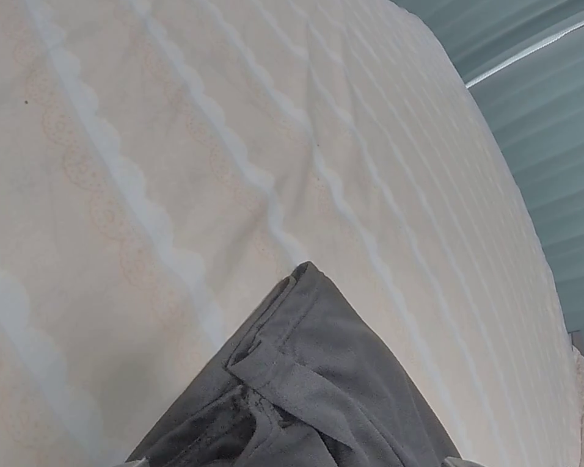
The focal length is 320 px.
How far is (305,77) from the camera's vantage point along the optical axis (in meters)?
0.306

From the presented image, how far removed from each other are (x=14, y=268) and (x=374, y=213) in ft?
0.868

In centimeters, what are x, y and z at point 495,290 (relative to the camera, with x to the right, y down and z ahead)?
(33.2, 7.9, 45.9)

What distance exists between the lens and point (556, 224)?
1.262 meters

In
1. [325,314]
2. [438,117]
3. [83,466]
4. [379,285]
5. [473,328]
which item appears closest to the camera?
[83,466]

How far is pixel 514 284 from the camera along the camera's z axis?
0.570 m

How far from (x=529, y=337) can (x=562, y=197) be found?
1.062m

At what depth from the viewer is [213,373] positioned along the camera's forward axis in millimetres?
140

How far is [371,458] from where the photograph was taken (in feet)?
0.538

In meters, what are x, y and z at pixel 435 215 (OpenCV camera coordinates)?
(0.180, -0.028, 0.386)

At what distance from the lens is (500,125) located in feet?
4.221

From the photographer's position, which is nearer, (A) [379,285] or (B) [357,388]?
(B) [357,388]

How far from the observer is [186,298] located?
5.90 inches

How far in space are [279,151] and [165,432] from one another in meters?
0.196

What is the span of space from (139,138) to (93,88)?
0.043 m

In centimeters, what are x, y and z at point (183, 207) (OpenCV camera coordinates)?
(-5.8, -1.5, 17.0)

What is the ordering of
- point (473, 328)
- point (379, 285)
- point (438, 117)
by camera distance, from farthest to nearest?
point (438, 117) → point (473, 328) → point (379, 285)

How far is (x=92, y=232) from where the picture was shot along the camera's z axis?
13.4 cm

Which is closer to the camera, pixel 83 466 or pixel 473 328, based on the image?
pixel 83 466

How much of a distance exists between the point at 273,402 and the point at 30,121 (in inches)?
7.34

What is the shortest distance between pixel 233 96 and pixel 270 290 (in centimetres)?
14.6

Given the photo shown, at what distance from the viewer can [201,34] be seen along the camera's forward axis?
0.242 metres

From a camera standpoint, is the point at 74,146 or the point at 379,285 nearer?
the point at 74,146
